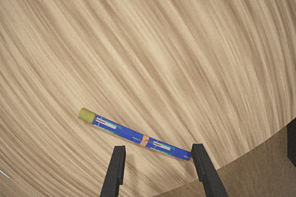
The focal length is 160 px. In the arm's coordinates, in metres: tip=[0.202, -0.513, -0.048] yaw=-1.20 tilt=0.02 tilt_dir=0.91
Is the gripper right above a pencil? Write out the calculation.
Pencil: pixel (133, 135)
Where the gripper would land: (157, 131)
Offset right in the picture ~ -0.020 m
Offset up in the picture ~ 0.002 m
Picture right, in the arm's axes = (cos(yaw), sin(yaw)) = (cos(-1.20), sin(-1.20)) = (0.362, -0.932)
Picture up, in the arm's axes = (-sin(yaw), cos(yaw)) = (0.932, 0.362)
Move = offset right * picture right + offset up * picture up = -0.020 * (0.362, -0.932) + 0.002 * (0.932, 0.362) = (-0.005, 0.019) m
Goal = tip + move = (0.202, -0.513) + (-0.005, 0.019) = (0.197, -0.494) m
Length of the move = sqrt((-0.005)**2 + 0.019**2) = 0.01965 m
Lined up (within 0.02 m)? 0.01965 < 0.02, so yes
